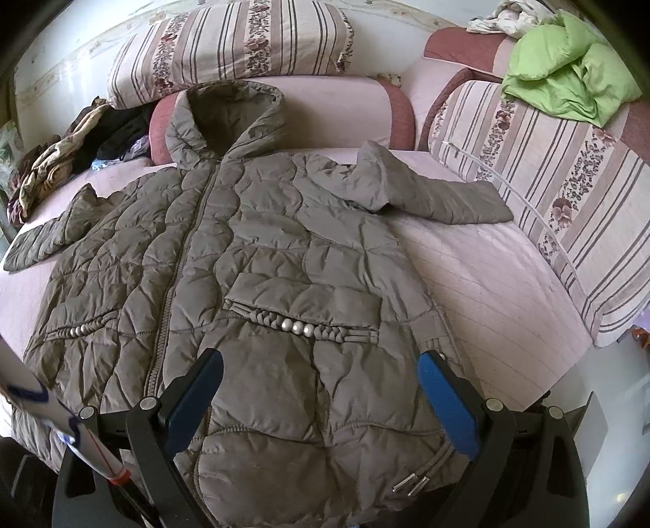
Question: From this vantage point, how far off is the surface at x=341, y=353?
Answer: ~20.0 centimetres.

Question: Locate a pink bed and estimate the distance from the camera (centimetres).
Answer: x=487, y=284, 31.5 centimetres

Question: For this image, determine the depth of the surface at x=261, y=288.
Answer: ~22.9 centimetres.

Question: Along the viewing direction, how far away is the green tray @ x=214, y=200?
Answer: Not in this picture.

